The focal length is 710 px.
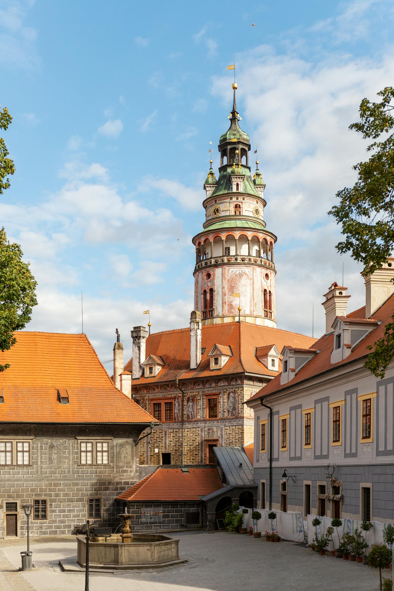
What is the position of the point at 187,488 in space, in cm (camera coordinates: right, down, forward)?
(-44, 943, 3491)

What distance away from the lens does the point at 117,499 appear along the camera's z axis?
3462 centimetres

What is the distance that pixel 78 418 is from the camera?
34.8 metres

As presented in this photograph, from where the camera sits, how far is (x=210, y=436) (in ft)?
149

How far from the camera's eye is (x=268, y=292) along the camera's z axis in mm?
60906

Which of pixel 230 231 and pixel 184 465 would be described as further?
pixel 230 231

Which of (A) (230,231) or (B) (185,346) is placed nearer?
(B) (185,346)

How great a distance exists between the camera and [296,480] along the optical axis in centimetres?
2938

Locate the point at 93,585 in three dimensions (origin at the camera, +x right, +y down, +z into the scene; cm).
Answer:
(-274, 764, 1881)

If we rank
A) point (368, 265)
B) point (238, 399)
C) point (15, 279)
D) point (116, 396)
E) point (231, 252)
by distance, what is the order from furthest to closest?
point (231, 252), point (238, 399), point (116, 396), point (15, 279), point (368, 265)

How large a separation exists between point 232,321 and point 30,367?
2256 cm

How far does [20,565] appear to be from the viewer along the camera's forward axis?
76.6ft

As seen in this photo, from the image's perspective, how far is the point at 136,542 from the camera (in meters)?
24.1

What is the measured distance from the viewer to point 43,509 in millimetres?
34031

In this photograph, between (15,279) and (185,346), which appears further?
(185,346)

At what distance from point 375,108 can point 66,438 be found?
81.1 ft

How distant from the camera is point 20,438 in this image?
112ft

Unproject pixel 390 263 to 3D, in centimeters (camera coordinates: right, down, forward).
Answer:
(743, -123, 2741)

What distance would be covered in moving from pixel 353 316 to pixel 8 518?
18.4 meters

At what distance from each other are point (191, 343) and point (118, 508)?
1590 centimetres

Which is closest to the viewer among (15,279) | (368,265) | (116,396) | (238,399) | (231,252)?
(368,265)

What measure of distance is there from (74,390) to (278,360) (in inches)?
628

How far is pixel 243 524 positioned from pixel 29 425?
11152 millimetres
